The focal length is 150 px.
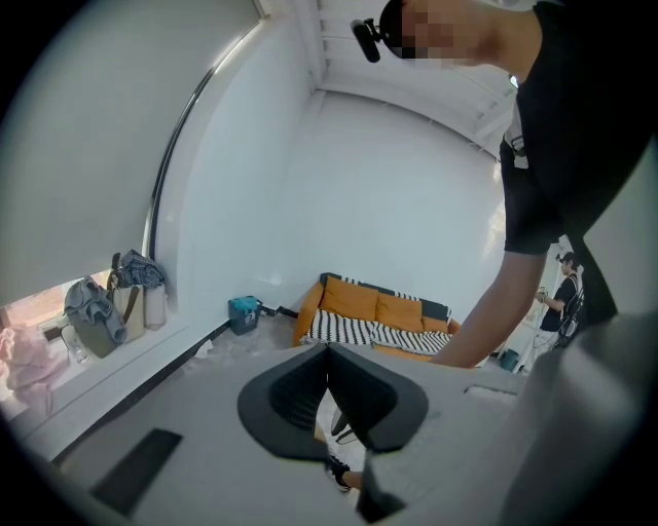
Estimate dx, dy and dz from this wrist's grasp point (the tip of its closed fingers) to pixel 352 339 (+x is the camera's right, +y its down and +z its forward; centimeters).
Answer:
(16.6, 50.4, 92.1)

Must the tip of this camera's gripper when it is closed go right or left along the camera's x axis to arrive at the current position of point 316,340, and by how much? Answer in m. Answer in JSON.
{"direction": "left", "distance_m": 0.086}

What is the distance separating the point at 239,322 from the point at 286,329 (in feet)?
1.682

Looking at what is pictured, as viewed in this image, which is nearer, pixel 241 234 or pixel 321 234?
pixel 241 234

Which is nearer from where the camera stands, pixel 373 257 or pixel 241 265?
pixel 241 265

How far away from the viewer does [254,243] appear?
1.395 metres

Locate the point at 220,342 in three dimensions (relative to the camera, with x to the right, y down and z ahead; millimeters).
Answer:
(-846, 641, 1000)

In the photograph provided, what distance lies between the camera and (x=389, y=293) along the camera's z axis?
1.559 meters

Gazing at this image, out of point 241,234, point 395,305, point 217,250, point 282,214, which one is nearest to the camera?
point 217,250

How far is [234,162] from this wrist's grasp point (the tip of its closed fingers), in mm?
1165

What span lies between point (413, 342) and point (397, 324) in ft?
0.738

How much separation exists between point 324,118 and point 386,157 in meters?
0.843

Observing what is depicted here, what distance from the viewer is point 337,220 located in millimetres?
1568

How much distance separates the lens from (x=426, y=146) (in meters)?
1.342

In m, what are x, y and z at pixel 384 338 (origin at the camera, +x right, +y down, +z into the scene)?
(0.449, 0.614, 1.123)

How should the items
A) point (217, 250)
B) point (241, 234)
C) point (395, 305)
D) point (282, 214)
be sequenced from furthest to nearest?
1. point (282, 214)
2. point (395, 305)
3. point (241, 234)
4. point (217, 250)

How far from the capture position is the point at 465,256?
147.8cm

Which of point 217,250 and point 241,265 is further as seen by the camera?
point 241,265

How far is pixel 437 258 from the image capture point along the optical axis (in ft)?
4.987

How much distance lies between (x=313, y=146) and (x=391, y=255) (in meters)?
1.462

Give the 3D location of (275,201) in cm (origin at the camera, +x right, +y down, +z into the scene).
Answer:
(-56.2, -64.2, 154.7)

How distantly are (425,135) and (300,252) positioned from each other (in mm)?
1999

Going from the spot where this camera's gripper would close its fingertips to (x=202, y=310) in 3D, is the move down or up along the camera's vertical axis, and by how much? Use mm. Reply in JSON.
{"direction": "down", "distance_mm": 283}

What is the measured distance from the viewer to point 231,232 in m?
1.027

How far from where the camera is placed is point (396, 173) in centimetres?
143.5

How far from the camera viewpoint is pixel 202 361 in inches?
30.16

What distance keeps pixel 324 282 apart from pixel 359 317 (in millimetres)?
508
